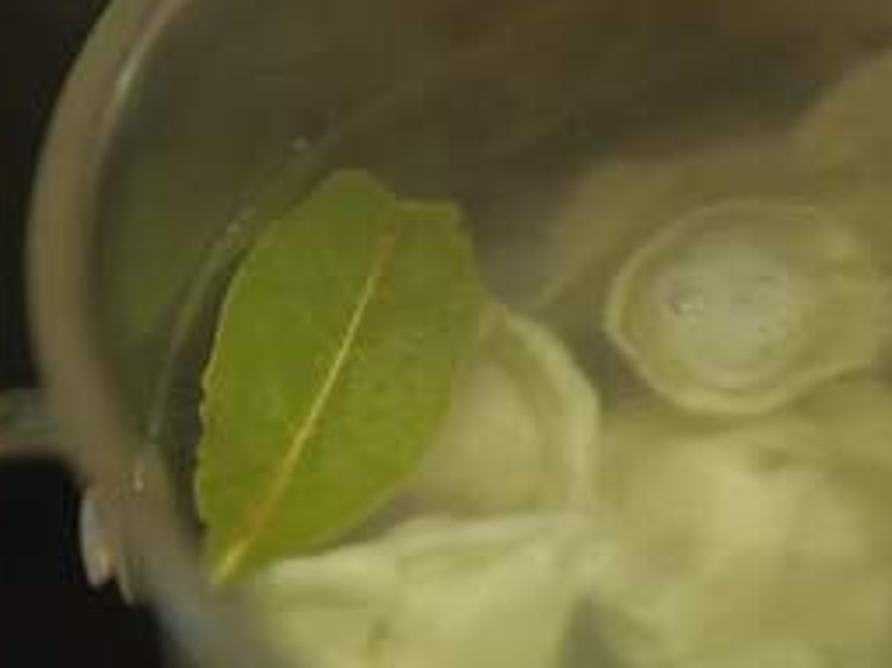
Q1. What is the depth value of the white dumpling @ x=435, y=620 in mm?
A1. Roughly 437 mm.

